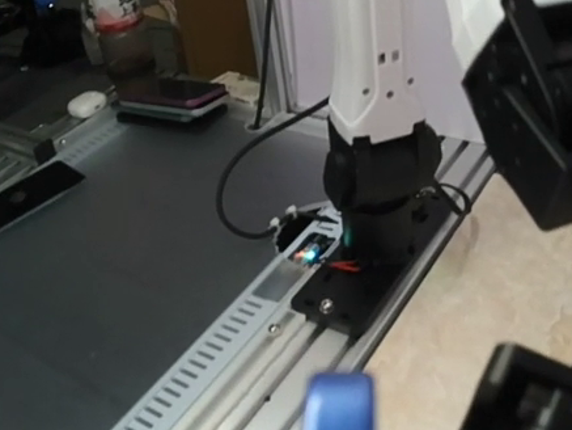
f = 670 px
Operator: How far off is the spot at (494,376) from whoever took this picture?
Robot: The camera is 15.1 centimetres from the spot at (494,376).
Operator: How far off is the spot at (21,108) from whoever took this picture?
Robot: The camera is 298.5 centimetres from the spot at (21,108).
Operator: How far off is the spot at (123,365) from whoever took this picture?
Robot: The camera is 53.5 centimetres from the spot at (123,365).
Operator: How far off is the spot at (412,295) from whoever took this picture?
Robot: The camera is 56.5 centimetres from the spot at (412,295).
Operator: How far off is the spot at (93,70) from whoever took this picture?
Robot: The camera is 325.0 centimetres from the spot at (93,70).
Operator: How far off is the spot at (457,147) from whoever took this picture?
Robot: The camera is 74.1 centimetres from the spot at (457,147).
